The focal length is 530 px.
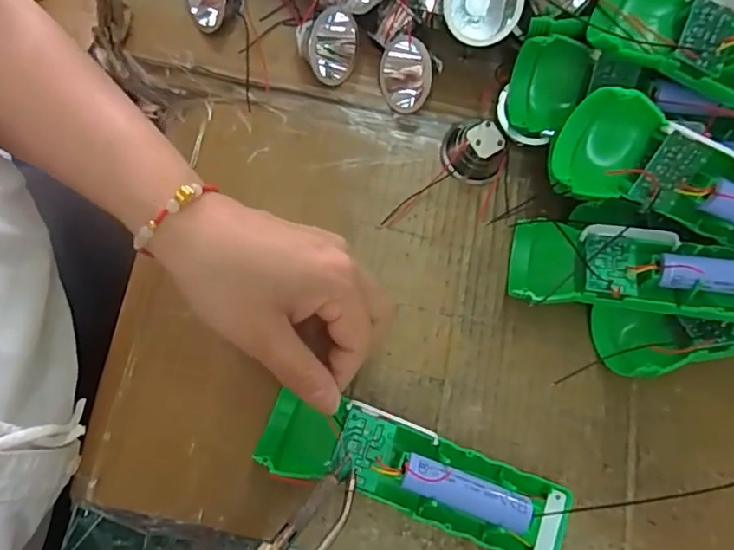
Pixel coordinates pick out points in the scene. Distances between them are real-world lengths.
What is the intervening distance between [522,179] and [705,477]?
19.7 centimetres

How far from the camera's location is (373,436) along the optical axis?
0.893 feet

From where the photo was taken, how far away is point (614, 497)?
0.290 metres

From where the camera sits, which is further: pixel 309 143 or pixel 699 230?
pixel 309 143

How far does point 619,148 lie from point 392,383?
0.173m

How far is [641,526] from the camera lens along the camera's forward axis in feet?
0.937

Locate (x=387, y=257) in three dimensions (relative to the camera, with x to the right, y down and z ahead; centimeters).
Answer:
(1.3, -1.1, 33.3)

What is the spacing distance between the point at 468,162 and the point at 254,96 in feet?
0.476

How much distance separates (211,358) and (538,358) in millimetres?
187

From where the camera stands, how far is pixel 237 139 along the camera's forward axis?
34.8cm

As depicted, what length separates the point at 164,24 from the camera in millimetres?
340

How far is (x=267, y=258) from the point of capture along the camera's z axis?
230 mm

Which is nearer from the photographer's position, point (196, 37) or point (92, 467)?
point (92, 467)

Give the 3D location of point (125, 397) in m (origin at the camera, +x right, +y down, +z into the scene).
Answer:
(-0.135, 0.069, 0.291)

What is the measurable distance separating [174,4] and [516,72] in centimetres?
22.2

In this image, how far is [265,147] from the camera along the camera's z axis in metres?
0.345

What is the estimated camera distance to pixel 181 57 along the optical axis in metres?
0.339

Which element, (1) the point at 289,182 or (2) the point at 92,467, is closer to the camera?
(2) the point at 92,467

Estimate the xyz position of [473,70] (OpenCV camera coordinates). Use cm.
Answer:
(7.2, -13.8, 36.6)

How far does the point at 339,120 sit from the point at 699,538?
1.030 feet

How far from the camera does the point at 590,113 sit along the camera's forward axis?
26.7 centimetres
